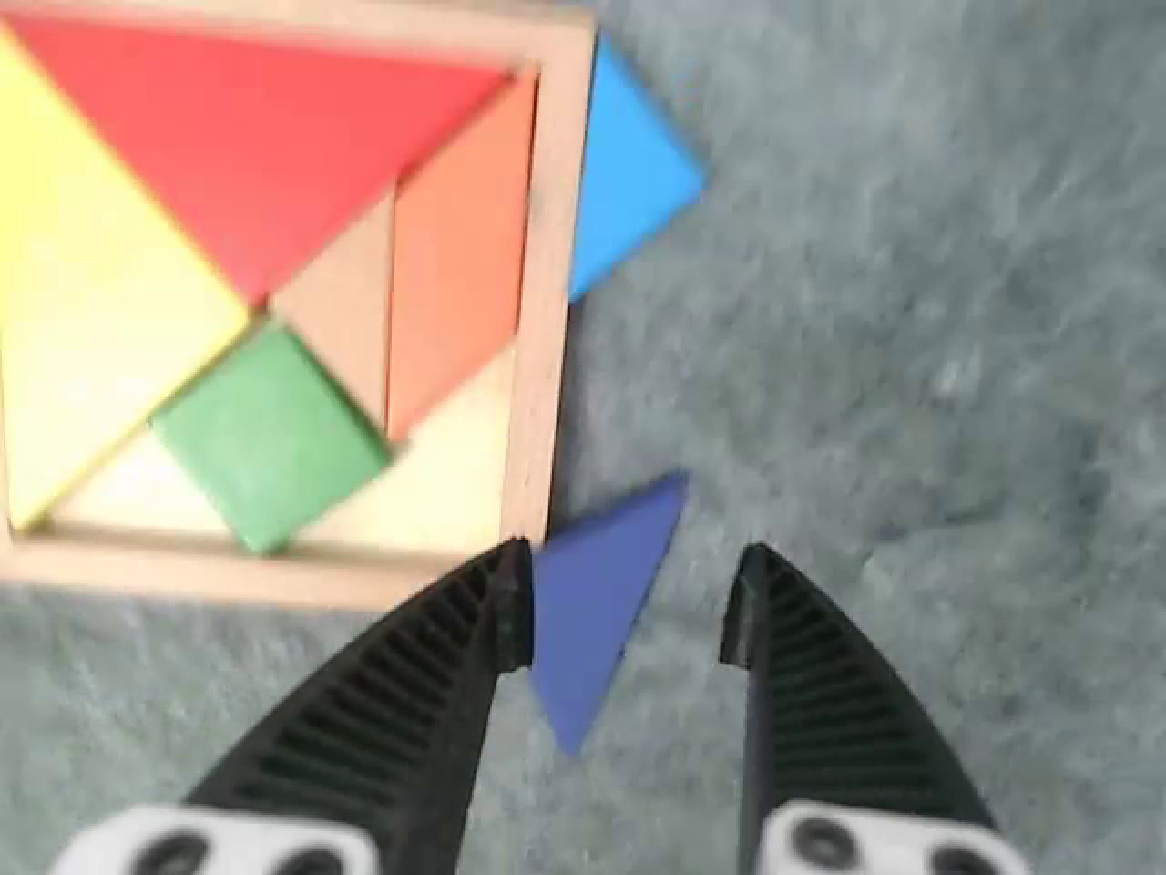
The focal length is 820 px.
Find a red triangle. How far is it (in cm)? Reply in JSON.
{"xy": [265, 141], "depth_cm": 16.0}
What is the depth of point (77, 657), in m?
0.189
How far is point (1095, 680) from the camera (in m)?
0.198
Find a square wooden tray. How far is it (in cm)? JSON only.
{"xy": [549, 37], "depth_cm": 15.8}
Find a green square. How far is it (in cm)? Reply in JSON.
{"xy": [265, 432], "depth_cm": 17.2}
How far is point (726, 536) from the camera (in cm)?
18.9
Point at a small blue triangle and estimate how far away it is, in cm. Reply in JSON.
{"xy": [642, 177], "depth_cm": 16.2}
